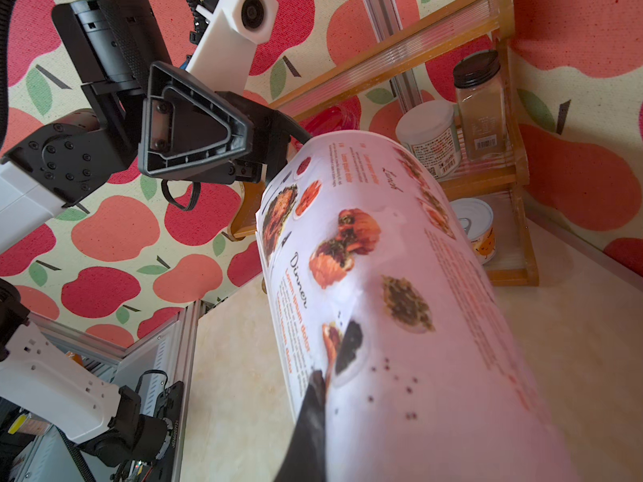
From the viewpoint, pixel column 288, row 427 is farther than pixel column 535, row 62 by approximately 4.7in.
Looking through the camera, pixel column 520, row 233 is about 15.4in away.
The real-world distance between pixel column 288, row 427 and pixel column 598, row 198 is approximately 20.5in.
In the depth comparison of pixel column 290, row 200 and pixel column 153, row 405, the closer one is pixel column 290, row 200.
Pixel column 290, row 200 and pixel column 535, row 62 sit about 14.2in from each other.
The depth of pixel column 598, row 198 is 13.1in.
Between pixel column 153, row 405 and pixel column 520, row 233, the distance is 30.7in.
